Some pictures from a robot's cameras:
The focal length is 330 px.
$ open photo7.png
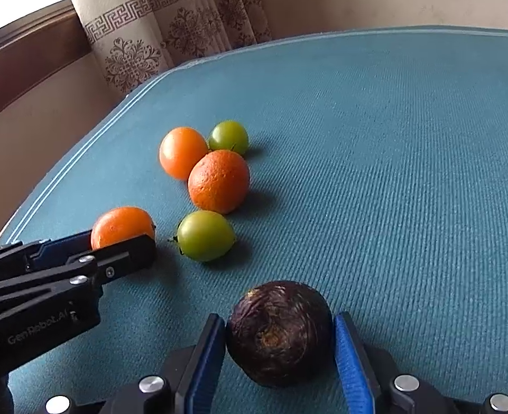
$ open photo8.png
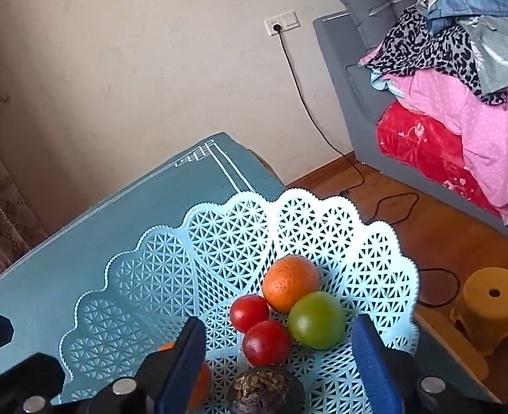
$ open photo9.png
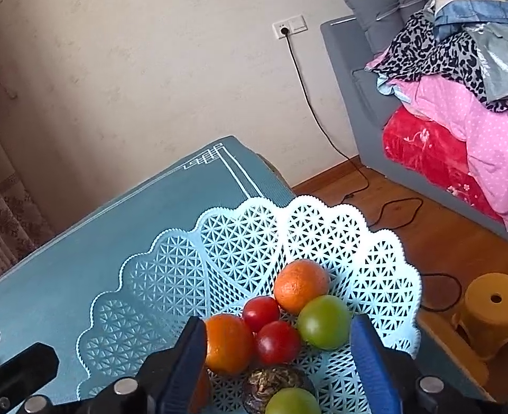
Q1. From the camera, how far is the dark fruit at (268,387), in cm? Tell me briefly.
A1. Close to 15.0 cm.

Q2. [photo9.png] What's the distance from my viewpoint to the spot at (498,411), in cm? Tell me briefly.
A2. The camera is 5.5 cm from the spot at (498,411).

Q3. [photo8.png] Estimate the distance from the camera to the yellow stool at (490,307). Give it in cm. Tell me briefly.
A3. Depth: 65.7 cm.

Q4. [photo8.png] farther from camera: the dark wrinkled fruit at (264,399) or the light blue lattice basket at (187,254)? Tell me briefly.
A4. The more distant is the light blue lattice basket.

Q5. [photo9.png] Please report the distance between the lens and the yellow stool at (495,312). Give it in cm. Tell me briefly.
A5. Its depth is about 65.0 cm.

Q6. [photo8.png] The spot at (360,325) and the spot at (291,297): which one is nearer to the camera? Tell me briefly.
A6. The spot at (360,325) is the nearer one.

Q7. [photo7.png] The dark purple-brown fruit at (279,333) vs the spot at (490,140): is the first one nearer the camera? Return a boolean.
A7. true

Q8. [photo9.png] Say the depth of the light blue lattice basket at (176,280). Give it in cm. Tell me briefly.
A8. About 25.6 cm.

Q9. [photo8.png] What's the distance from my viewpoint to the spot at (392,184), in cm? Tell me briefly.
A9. That's 153.8 cm.

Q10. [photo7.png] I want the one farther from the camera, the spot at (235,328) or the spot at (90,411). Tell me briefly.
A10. The spot at (235,328) is further away.

